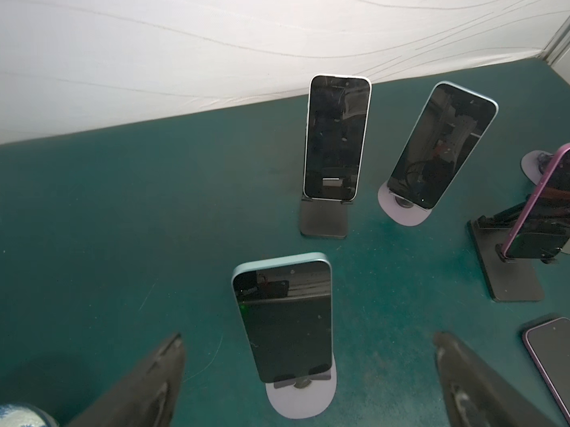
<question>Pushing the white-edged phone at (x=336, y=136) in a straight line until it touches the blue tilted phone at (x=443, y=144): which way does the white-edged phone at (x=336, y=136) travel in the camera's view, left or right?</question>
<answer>Right.</answer>
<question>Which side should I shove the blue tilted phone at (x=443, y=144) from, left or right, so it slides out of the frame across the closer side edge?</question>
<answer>Left.</answer>
